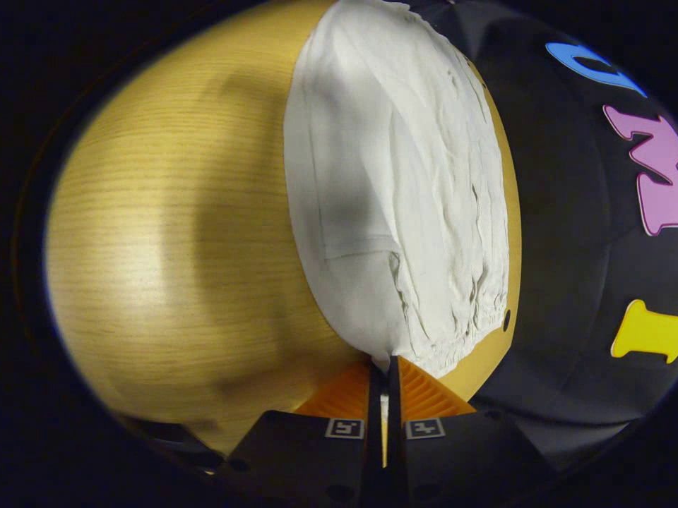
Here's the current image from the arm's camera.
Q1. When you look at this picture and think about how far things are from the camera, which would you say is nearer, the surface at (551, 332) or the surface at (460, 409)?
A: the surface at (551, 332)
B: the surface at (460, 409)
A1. B

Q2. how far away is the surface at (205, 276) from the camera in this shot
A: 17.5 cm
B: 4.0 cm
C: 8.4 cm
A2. C

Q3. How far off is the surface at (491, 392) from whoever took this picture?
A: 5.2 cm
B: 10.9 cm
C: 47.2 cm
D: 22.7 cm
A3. C

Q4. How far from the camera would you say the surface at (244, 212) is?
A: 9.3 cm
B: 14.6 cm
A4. A

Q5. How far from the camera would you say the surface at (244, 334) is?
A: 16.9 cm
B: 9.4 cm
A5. B

